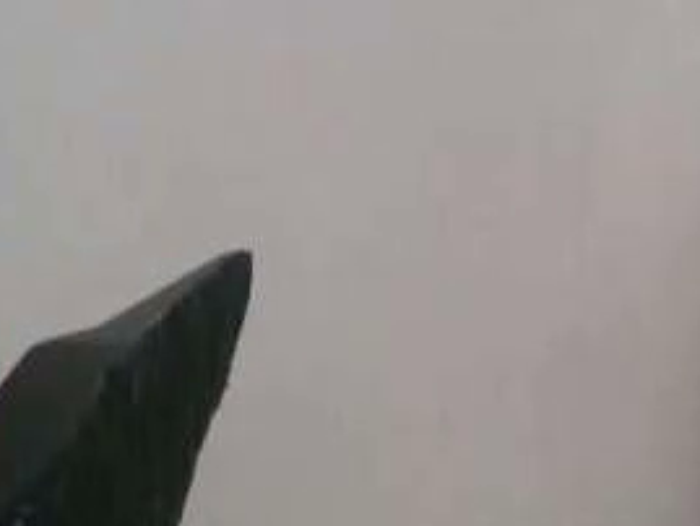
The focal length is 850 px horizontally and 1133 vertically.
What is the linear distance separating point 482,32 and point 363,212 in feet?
0.305

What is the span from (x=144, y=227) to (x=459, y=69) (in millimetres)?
179

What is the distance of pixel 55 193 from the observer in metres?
0.480

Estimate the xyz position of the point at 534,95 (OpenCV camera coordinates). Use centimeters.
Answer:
(9.4, -6.3, 41.6)

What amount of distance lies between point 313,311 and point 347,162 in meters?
0.063

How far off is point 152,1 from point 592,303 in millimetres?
252

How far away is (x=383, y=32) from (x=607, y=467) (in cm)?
20.9

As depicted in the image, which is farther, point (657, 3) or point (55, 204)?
point (55, 204)

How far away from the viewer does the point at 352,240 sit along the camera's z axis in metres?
0.449

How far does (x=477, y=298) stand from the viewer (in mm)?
439

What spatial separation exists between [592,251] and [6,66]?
12.24 inches

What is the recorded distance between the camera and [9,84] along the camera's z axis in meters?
0.475

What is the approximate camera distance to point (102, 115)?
18.37 inches

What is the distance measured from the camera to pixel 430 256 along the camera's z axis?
44.1 cm

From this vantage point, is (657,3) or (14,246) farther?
(14,246)

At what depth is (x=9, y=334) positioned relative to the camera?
0.499 m

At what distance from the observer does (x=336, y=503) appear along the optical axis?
0.475 metres

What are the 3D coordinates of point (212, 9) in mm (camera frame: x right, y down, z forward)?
(-66, -95, 445)

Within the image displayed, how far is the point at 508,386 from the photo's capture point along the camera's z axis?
1.453 feet

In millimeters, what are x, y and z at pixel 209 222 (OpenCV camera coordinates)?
(-70, -15, 465)
